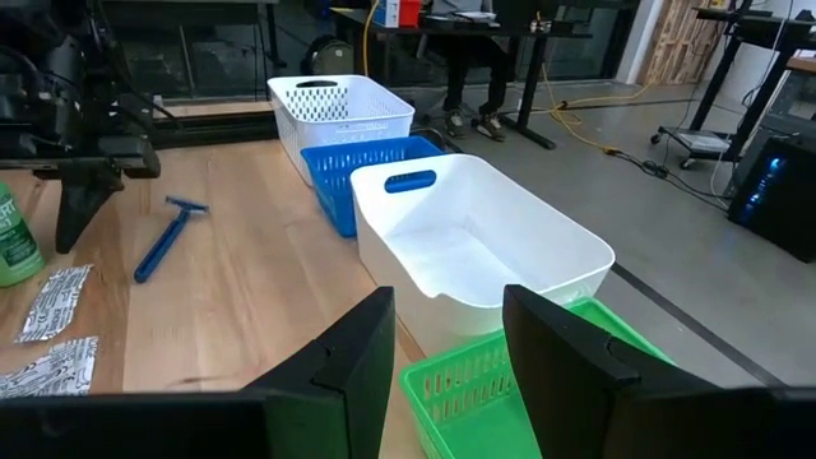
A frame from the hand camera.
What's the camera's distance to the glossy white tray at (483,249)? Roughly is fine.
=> 16 inches.
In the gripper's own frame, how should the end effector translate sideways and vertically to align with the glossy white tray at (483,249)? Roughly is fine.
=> You'd move 2 inches right and 4 inches down.
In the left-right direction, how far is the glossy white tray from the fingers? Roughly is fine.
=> Should be 2 inches right.
